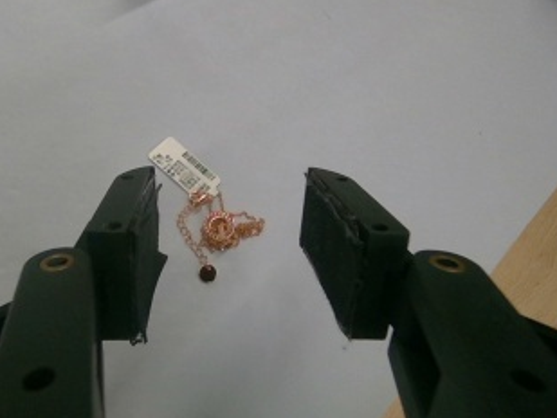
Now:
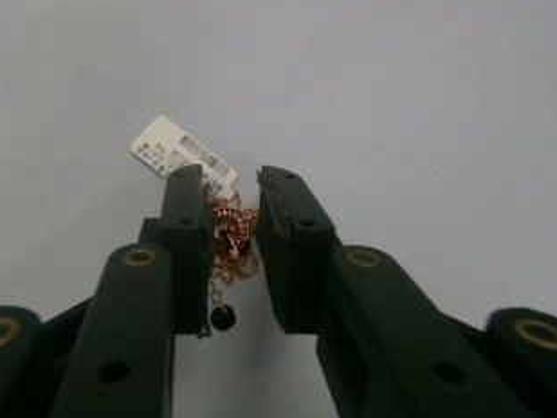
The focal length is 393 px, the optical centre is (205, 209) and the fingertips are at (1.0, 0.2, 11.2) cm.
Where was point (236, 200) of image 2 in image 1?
[219, 197]
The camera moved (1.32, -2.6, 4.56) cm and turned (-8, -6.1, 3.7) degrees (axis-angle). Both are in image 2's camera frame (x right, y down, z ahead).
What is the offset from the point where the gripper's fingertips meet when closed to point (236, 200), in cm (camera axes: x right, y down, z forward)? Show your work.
Match in image 1: (219, 197)
Lens distortion: small
Corrected for the turn = (219, 197) rotated by (8, 6.1, -3.7) degrees = (259, 139)
Shift in y = 139 - 200 = -61 px
Pixels from centre = 139 - 209 = -70 px
Depth = (focal length · move down - pixels from centre · move ahead) / shift = (393 · (-2.6) - (-70) · 4.56) / (-61) = (-1021.8 - (-319.2)) / (-61) = -702.6 / (-61) = 11.5 cm
Right of the camera = (x - centre x) · depth / focal length = (236 - 205) · 11.5 / 393 = 0.9 cm
Down from the camera = (y - centre y) · depth / focal length = (200 - 209) · 11.5 / 393 = -0.3 cm
From the fingertips = (right, down, depth) - fingertips = (0.9, -0.3, 11.5) - (1.0, 0.2, 11.2) = (-0.1, -0.5, 0.3) cm
If I closed now, would that point be between the fingertips? yes
